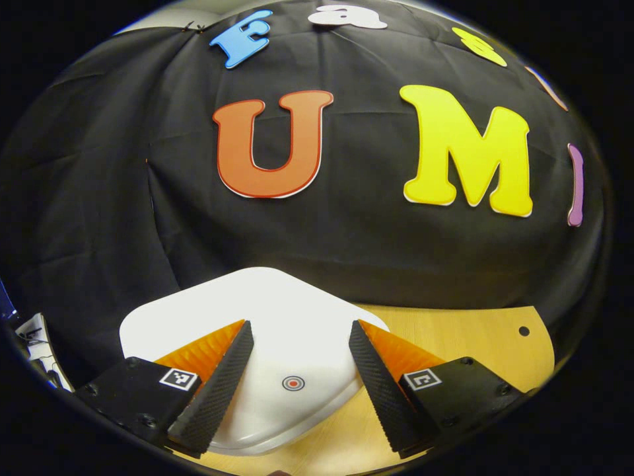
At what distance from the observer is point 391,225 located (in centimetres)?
42.4

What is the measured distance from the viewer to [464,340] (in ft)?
1.274

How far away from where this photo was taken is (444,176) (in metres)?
0.356

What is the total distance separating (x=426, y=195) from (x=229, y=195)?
1.489 ft

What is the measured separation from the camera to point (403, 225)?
0.417m

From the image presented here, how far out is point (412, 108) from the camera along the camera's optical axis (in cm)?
32.2

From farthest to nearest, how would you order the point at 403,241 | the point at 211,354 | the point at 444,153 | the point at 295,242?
the point at 295,242
the point at 403,241
the point at 444,153
the point at 211,354

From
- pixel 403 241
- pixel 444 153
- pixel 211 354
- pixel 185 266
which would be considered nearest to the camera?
pixel 211 354

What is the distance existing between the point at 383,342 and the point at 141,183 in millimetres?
695

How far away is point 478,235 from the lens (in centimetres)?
37.6

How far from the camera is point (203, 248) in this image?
0.568 metres

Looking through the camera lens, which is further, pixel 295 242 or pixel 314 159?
pixel 295 242

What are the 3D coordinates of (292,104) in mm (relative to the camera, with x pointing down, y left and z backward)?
(-339, 51, -380)

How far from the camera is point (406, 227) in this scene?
1.367 feet

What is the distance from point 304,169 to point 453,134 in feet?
1.097

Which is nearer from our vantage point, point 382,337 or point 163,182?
point 382,337

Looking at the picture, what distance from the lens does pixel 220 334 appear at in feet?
0.386

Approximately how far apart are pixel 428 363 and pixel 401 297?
462mm

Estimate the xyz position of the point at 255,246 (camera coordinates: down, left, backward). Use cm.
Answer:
(2.4, 15.8, -52.5)

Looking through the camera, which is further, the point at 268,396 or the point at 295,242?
the point at 295,242

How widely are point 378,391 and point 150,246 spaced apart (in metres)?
0.685

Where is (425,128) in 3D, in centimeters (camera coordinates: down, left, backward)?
(-25.0, -22.1, -33.1)

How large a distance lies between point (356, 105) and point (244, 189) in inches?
13.25
